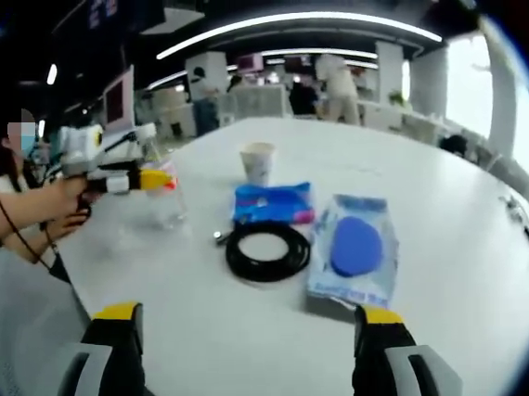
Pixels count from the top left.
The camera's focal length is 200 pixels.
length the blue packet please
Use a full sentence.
The real-world length of the blue packet comes to approximately 129 millimeters.
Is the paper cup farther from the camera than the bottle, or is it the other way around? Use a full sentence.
Of the paper cup and the bottle, the one sitting further away is the paper cup.
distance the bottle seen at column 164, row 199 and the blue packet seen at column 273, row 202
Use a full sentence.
A string stretched from the bottle to the blue packet would measure 179 millimeters.
